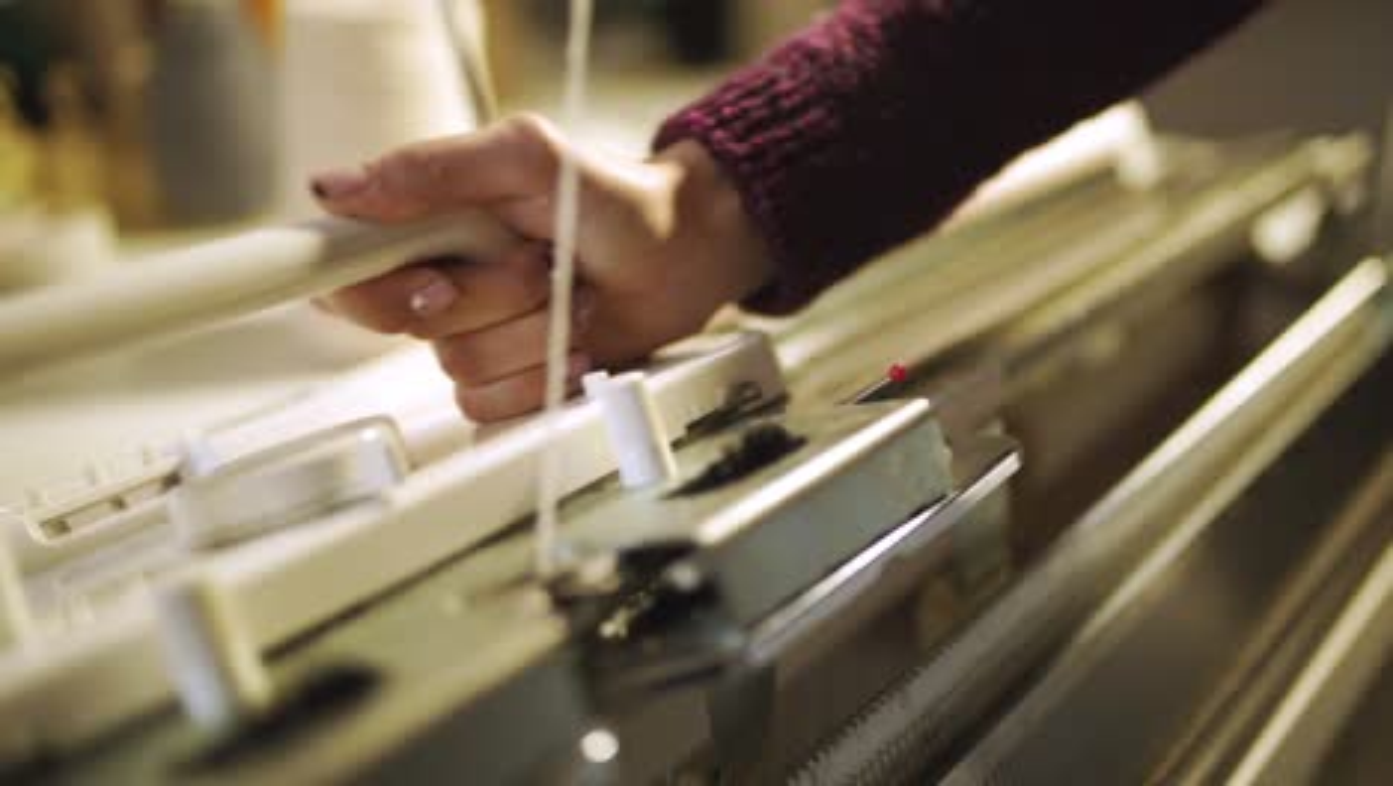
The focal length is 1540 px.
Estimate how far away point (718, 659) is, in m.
0.321
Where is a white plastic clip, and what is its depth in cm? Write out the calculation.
Location: (209, 653)
Edges: (177, 579), (239, 721)
Size in the image = √((239 − 177)² + (721 − 579)²) = 155 px
Actual size ≈ 3.0 cm
Distance from the camera = focal length × actual size / size in the image = 1540 × 3.0 / 155 = 29.8 cm
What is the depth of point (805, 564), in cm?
34.4
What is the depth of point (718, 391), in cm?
43.2
